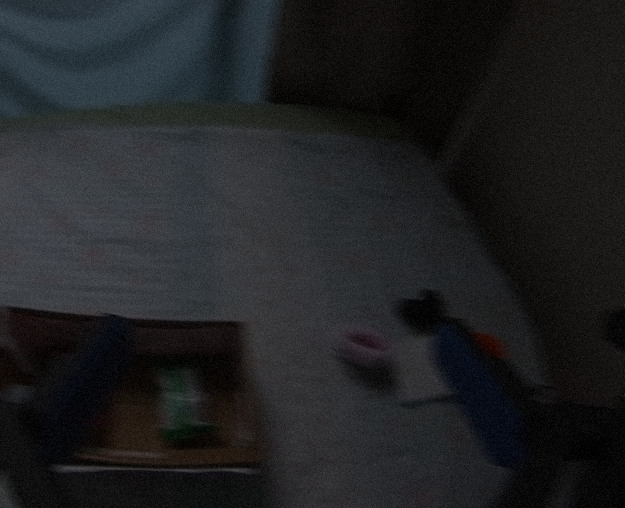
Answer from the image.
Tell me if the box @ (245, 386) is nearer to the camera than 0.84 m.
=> Yes
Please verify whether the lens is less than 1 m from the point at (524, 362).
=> Yes
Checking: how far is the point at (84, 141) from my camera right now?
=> Around 0.64 m
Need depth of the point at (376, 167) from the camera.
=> Around 0.77 m
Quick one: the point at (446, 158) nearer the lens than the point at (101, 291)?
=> No
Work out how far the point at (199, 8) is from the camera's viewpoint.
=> Around 0.78 m
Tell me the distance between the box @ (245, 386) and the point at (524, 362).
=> Around 0.49 m
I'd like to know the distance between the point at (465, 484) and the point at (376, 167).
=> Around 0.64 m
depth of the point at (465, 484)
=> Around 0.41 m
